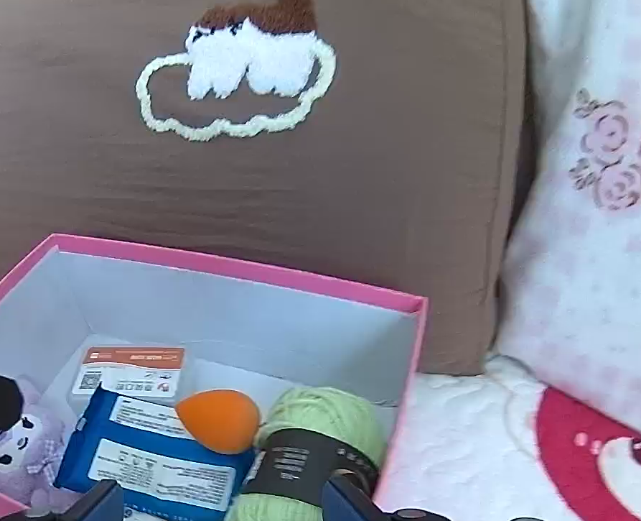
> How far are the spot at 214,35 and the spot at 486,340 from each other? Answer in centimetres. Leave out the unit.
30.5
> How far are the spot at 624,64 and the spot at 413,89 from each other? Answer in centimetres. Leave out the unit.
14.5
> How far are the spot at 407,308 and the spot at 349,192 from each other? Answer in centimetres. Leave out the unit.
8.5
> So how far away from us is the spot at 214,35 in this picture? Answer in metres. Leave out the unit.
0.358
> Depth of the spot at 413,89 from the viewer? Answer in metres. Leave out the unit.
0.330
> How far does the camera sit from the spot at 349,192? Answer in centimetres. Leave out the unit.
35.4
